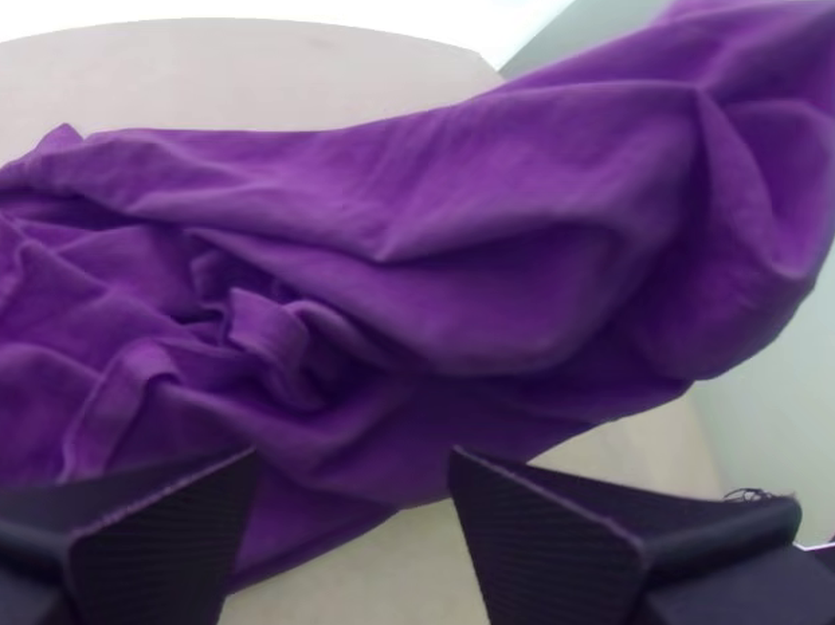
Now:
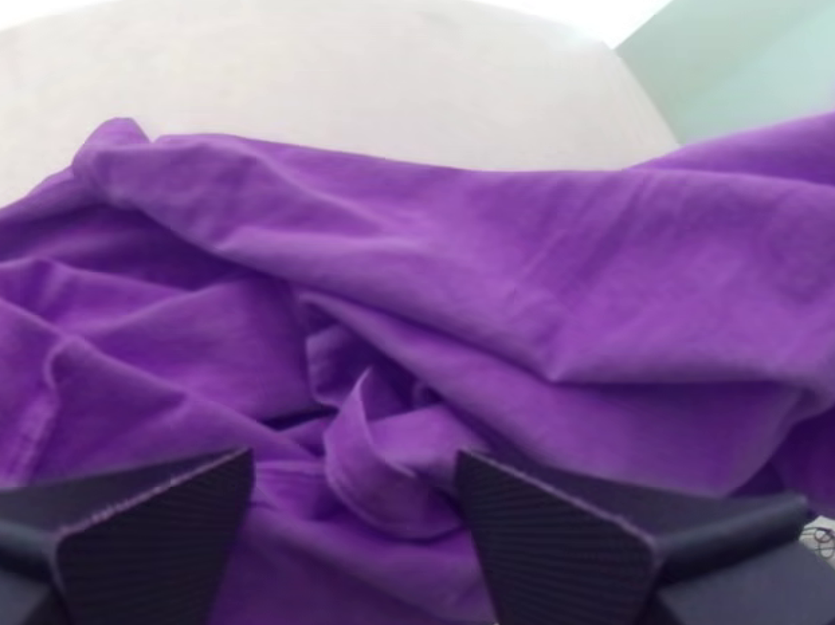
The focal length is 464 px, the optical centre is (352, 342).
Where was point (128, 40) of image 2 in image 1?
[67, 62]
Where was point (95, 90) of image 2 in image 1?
[42, 100]
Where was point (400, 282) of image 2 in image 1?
[260, 207]
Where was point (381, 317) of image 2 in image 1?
[248, 233]
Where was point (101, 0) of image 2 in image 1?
[46, 29]
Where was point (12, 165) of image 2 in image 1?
out of view
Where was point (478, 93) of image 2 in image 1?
[351, 99]
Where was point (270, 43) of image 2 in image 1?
[178, 65]
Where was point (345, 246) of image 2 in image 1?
[222, 188]
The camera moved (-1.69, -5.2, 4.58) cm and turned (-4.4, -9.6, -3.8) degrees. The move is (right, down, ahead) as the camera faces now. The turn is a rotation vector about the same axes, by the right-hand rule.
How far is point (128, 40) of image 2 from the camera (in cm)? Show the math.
Same point in image 1: (67, 62)
Lens distortion: too large to triangulate
Depth by eye ≈ 18.8 cm
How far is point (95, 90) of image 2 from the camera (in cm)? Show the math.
Same point in image 1: (42, 100)
Lens distortion: too large to triangulate
Depth by eye ≈ 17.5 cm
